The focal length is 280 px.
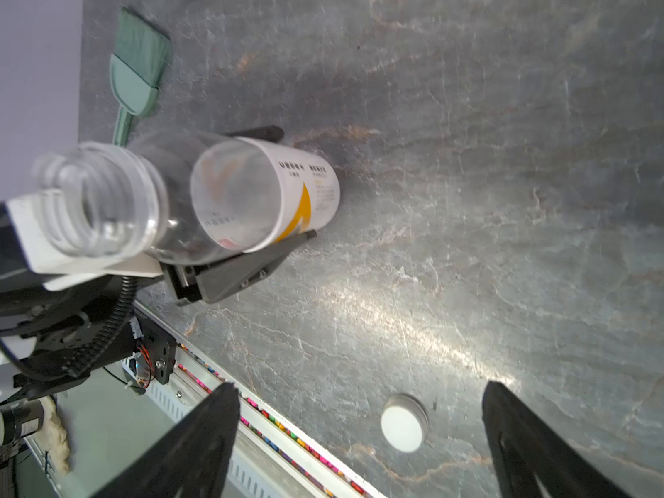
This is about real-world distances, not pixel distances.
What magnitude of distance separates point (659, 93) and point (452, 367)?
8.29 inches

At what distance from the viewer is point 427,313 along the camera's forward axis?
0.227 meters

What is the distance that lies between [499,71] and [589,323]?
0.171 m

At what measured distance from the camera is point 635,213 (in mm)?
152

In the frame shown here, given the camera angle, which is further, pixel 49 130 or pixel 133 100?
pixel 49 130

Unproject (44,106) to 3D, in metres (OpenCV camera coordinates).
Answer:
(-0.487, -0.228, 0.521)

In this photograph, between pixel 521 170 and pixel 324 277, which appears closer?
pixel 521 170

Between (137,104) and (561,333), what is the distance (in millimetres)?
554

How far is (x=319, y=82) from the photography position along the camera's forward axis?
0.264 meters

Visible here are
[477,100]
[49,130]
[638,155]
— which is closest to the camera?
[638,155]

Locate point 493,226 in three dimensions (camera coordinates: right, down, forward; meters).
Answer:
(0.119, -0.015, 0.195)

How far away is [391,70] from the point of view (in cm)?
22.6

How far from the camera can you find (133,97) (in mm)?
426

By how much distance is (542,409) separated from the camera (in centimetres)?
18.7

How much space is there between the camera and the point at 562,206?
17.1cm

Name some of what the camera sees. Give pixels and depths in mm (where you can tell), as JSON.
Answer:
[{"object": "uncapped clear bottle", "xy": [259, 194]}, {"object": "loose white bottle cap", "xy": [404, 424], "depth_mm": 234}]

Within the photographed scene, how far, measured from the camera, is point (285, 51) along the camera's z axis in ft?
0.927

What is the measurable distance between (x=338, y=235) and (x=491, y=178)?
0.138m
